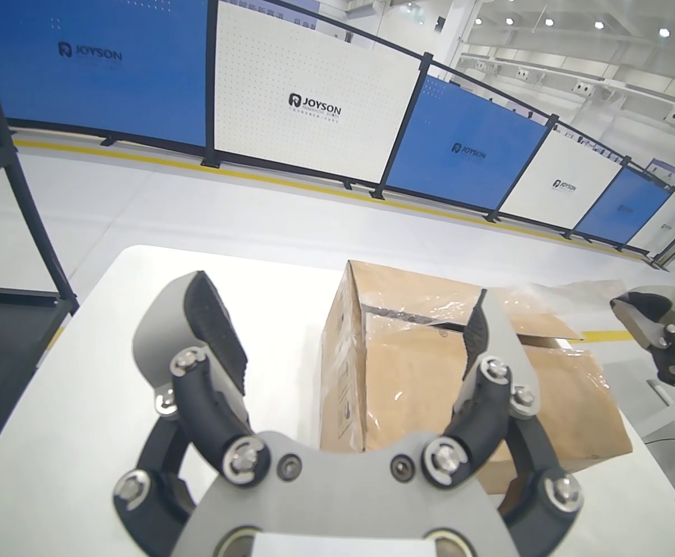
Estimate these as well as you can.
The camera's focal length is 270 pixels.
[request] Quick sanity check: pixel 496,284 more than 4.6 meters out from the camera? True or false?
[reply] False
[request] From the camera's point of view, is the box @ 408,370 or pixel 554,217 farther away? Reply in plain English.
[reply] Probably pixel 554,217.
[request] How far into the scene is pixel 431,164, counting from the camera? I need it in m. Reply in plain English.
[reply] Roughly 2.5 meters.
